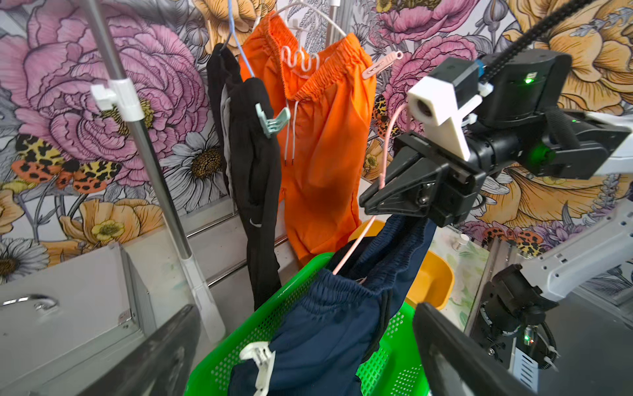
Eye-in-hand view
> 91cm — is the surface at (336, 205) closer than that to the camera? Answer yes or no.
Yes
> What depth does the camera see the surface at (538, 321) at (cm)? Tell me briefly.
About 43.5cm from the camera.
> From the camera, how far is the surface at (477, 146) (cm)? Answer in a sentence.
The depth is 23.6cm.
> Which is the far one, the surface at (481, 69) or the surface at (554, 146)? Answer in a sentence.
The surface at (554, 146) is farther.
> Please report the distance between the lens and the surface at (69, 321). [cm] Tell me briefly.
Estimated at 29.5cm.
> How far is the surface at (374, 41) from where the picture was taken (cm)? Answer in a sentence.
It's 77.4cm away.
